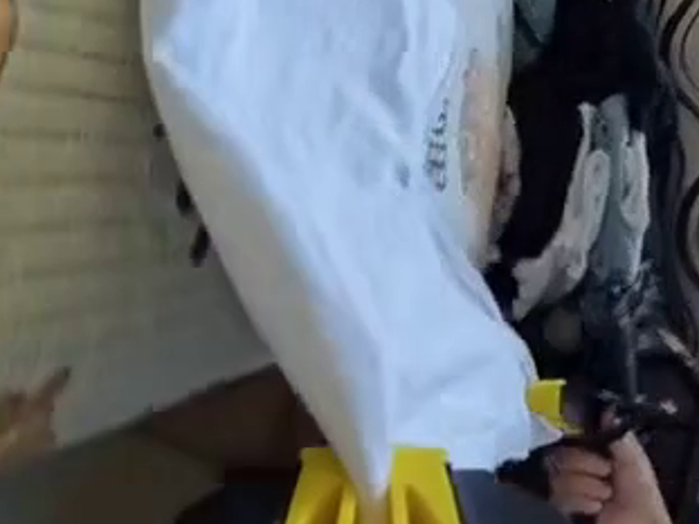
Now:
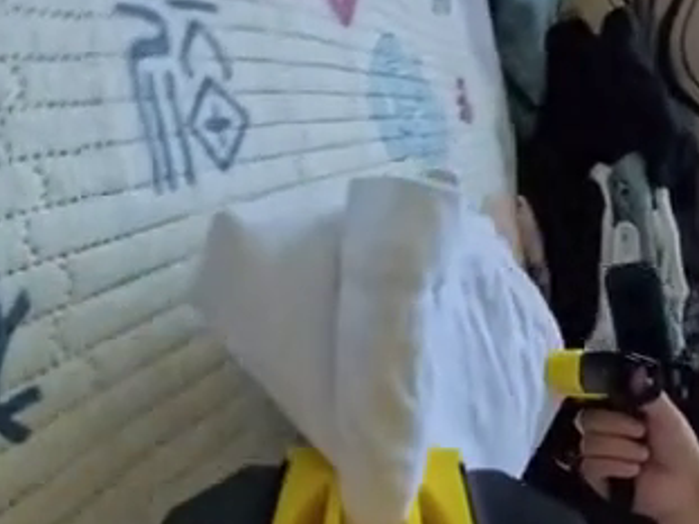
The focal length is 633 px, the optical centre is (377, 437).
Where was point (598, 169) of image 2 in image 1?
[585, 107]
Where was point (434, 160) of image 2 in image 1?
out of view
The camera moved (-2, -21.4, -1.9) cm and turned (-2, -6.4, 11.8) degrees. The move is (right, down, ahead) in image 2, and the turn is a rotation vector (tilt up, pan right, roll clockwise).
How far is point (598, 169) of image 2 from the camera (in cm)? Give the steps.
Same point in image 1: (585, 107)
Lens distortion: too large to triangulate
Depth by eye ≈ 84.5 cm
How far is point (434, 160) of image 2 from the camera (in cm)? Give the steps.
Same point in image 1: out of view, so can't triangulate
Depth by eye ≈ 47.7 cm
